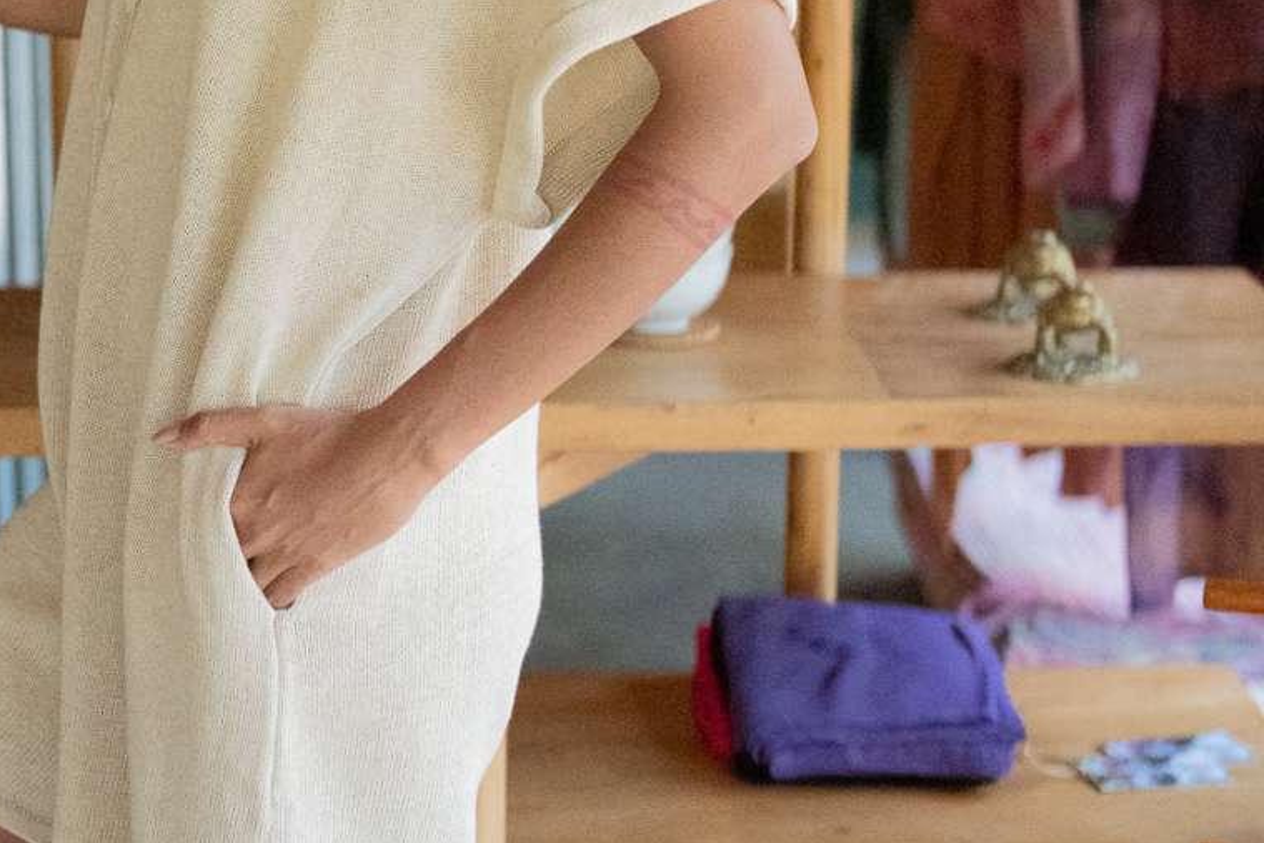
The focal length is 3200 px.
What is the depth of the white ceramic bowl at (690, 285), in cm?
280.7
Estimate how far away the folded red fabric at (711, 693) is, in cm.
292.8
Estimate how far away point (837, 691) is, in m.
2.834
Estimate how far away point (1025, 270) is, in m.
2.877
